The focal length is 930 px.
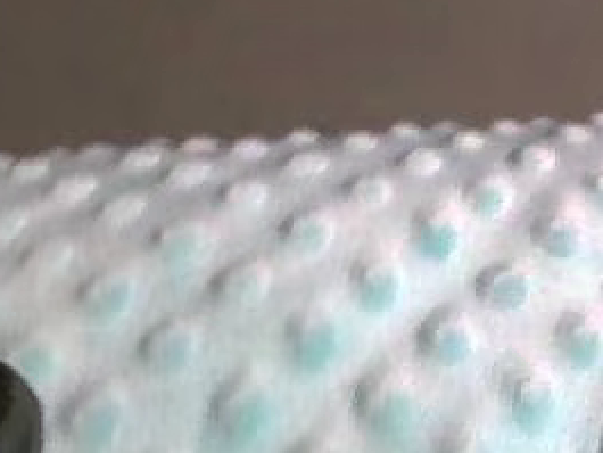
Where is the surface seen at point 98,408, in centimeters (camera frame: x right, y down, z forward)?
(-3.9, 3.5, 17.2)

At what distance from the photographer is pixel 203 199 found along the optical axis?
21.3 cm

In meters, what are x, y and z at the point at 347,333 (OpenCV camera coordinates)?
(0.009, 0.021, 0.181)

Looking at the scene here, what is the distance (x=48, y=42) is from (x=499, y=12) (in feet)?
0.591

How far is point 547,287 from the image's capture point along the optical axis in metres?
0.192

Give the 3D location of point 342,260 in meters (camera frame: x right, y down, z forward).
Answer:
(0.009, 0.007, 0.194)

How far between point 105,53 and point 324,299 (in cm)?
21.1

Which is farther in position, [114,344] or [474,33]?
[474,33]

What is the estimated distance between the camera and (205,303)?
188mm

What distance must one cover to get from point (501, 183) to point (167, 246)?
0.251 feet

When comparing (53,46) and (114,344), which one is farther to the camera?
(53,46)

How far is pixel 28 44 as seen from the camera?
0.366 m

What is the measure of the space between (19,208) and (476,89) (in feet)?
0.654

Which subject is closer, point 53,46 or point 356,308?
point 356,308

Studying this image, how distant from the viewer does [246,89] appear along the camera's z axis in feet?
1.162

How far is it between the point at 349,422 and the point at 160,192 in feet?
0.261

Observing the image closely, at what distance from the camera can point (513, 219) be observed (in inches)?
8.09

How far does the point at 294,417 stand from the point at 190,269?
4.5 cm

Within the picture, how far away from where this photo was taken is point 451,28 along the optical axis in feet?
1.248

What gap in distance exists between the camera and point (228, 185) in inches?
8.48

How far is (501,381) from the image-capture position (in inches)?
6.80
